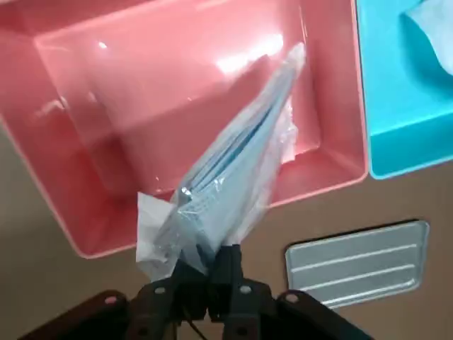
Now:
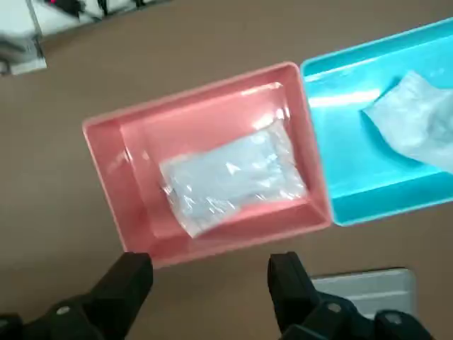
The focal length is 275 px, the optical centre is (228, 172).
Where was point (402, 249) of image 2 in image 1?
[418, 200]
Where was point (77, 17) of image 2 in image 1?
out of view
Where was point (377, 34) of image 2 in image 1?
out of view
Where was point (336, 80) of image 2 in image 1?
out of view
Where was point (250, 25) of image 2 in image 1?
out of view
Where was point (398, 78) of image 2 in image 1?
out of view
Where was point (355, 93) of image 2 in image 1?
out of view
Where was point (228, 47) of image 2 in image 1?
out of view
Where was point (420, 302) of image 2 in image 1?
[426, 255]
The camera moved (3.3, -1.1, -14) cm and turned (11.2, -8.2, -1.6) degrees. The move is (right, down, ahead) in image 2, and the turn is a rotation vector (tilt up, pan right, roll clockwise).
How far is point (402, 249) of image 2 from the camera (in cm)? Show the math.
In image 1: (418, 200)
Lens distortion: small
With the camera's turn undone = (418, 200) rotated by (-11.2, 8.2, 1.6) degrees = (492, 270)
Disparity in x = 492 - 402 = 90 px
Pixels from centre = 492 - 228 = 264 px
Depth = (focal length * move right - pixels from centre * move ahead) / disparity = (275 * 3.3 - 264 * (-14)) / 90 = (907.5 - (-3696)) / 90 = 4603.5 / 90 = 51.1 cm
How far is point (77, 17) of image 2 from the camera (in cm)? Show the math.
In image 1: out of view, so can't triangulate
Estimated depth ≈ 46.7 cm
